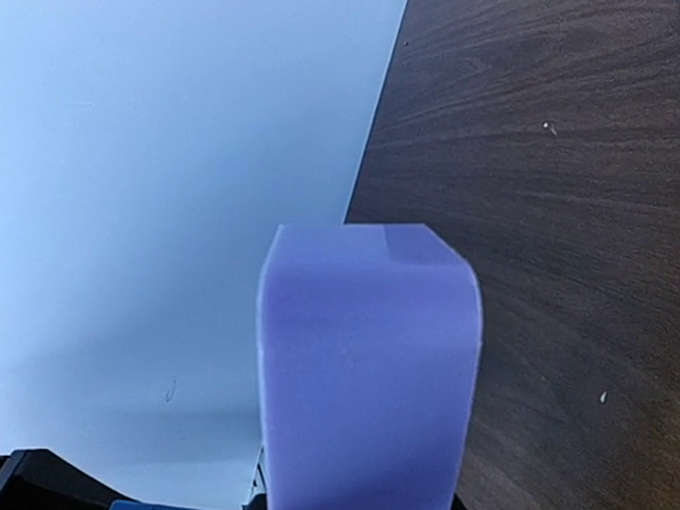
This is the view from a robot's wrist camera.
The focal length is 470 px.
> Does the gap between the lens and the surface at [489, 45] exceed 51cm? (yes/no)
No
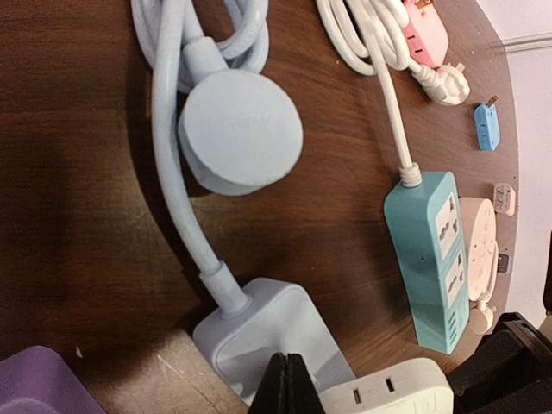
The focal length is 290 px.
> Does the gap between the lens and the surface at [127, 84] exceed 3.5cm? (yes/no)
Yes
